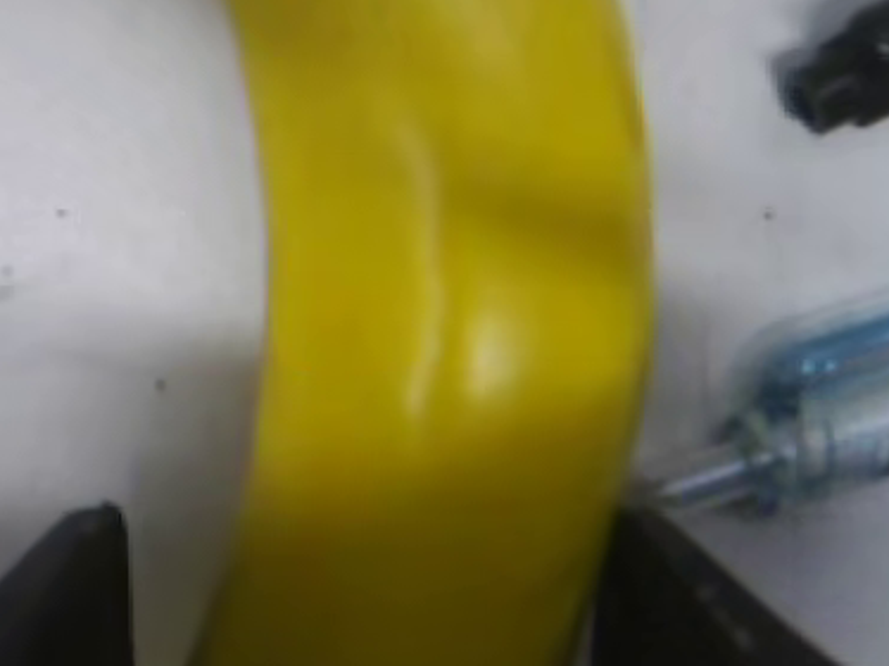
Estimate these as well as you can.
To point right at the banana at (433,227), I need to shift 0.6 cm right and 4.4 cm up.
From the lens, the banana at (433,227) is about 9.9 cm away.
